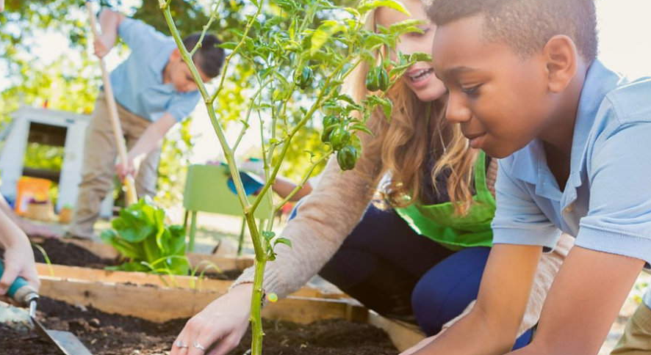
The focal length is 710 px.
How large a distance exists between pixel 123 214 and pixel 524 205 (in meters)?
2.25

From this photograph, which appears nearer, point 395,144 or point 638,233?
point 638,233

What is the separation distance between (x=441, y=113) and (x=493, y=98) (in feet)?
2.79

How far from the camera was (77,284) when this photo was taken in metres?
2.56

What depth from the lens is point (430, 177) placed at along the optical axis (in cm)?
207

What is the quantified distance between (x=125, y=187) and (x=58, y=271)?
1262mm

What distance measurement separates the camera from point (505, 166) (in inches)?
59.9

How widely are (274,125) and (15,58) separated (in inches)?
421

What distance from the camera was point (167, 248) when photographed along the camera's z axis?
10.8 feet

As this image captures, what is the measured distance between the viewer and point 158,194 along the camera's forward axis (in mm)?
7578

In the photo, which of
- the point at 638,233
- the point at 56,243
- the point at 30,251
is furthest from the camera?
the point at 56,243

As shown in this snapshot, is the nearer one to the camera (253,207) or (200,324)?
(253,207)

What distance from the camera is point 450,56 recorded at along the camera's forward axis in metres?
1.19

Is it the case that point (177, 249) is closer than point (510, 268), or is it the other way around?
point (510, 268)

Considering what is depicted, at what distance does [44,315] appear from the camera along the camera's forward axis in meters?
2.25

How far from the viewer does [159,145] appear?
4.87 m

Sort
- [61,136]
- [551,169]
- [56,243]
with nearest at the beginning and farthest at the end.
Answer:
[551,169] → [56,243] → [61,136]

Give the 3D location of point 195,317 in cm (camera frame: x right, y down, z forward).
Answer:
(-27, 29, 149)

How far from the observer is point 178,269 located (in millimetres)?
3323

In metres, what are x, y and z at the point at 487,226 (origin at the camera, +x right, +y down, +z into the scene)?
(0.49, 0.15, 2.14)

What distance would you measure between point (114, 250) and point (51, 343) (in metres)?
2.18

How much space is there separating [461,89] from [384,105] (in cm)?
21

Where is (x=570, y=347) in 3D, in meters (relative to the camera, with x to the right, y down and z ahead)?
(0.38, 0.27, 1.10)
